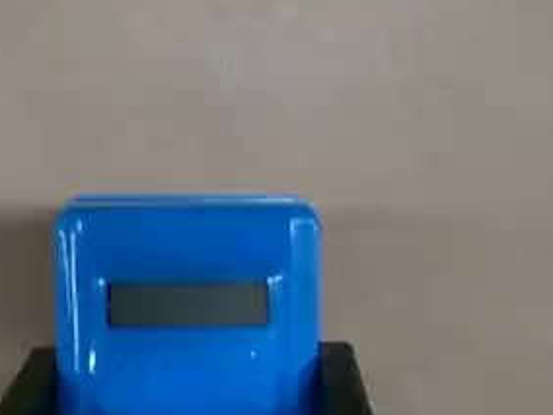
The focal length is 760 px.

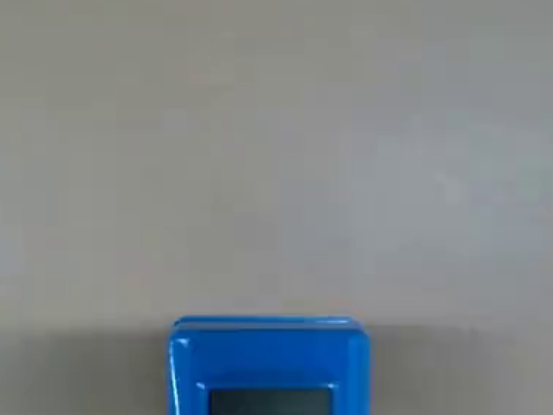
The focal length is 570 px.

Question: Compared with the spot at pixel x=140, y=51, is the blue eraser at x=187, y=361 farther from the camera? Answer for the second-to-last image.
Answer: no

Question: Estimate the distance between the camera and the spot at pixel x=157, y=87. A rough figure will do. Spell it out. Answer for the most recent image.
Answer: two hundred twenty-three millimetres

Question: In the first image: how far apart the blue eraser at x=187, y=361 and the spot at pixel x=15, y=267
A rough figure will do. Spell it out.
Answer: seventy-three millimetres

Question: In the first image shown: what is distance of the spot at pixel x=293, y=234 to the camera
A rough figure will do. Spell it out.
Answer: one hundred forty-five millimetres

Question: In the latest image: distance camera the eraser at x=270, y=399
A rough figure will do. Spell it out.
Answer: one hundred thirty-seven millimetres

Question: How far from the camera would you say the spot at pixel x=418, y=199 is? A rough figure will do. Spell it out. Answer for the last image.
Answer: two hundred six millimetres

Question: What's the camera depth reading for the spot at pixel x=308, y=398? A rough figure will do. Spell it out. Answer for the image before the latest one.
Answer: one hundred forty-eight millimetres

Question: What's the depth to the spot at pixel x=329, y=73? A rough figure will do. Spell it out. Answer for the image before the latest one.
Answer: two hundred five millimetres

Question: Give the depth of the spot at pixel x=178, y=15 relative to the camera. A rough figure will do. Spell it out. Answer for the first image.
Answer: one hundred ninety-seven millimetres

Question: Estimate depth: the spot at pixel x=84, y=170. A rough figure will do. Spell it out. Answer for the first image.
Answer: one hundred ninety-six millimetres

